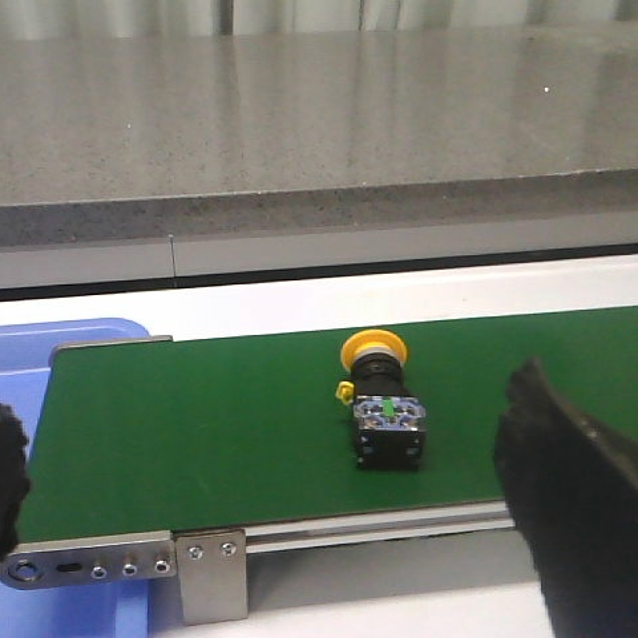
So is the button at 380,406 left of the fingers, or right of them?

right

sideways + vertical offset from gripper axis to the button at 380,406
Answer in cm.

right by 6.5 and down by 10.1

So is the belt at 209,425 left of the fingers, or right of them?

left

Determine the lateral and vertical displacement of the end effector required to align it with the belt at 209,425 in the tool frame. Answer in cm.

left by 2.6 and down by 12.8

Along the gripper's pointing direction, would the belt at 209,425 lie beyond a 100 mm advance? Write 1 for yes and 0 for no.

1

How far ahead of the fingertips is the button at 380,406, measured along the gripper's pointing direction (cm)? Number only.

19.7

